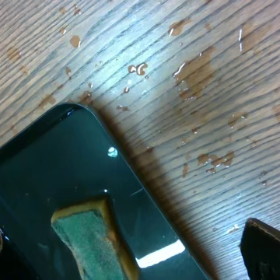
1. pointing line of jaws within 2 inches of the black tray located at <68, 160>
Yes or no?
no
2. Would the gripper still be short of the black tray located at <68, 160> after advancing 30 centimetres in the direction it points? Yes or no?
no
